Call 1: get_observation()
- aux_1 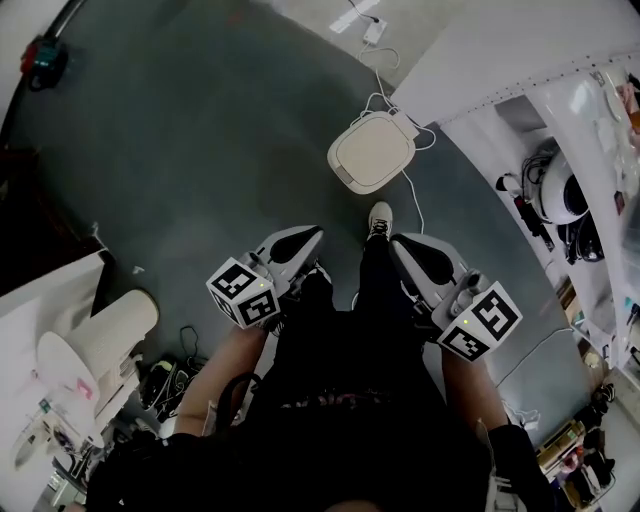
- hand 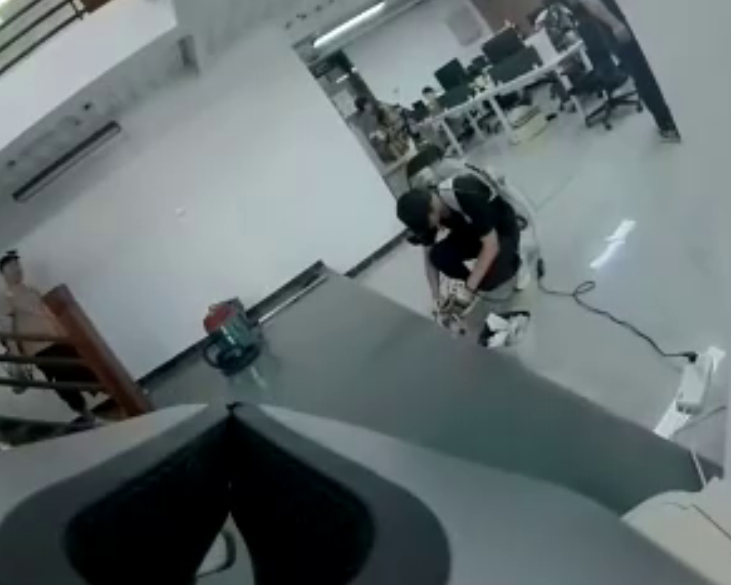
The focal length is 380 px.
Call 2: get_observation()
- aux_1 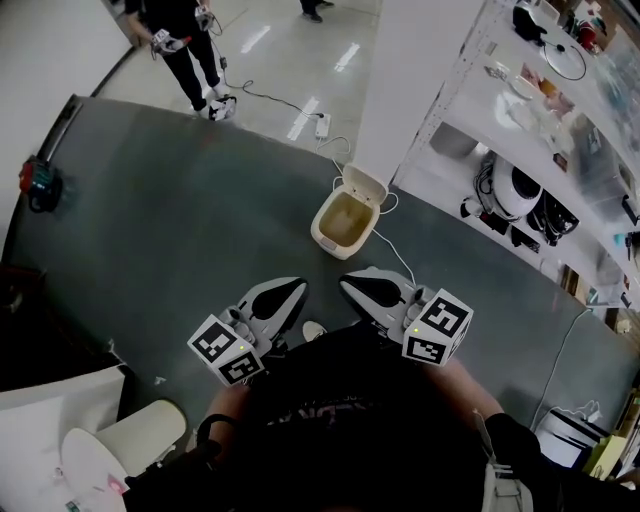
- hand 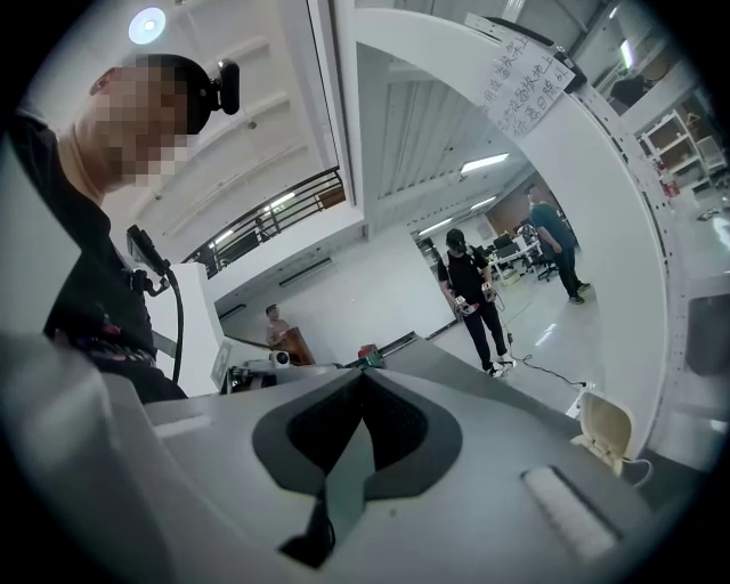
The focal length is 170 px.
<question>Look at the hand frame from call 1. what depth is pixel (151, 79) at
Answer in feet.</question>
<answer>Looks like 9.2 feet.</answer>
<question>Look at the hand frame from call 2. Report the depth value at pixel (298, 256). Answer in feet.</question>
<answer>Estimated at 9.4 feet.</answer>
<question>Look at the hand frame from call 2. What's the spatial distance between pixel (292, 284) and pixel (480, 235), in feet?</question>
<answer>I'd say 20.3 feet.</answer>
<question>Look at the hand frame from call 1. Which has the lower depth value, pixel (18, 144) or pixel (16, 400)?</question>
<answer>Pixel (18, 144), it seems.</answer>
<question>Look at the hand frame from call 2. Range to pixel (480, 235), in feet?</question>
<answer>About 17.5 feet from the camera.</answer>
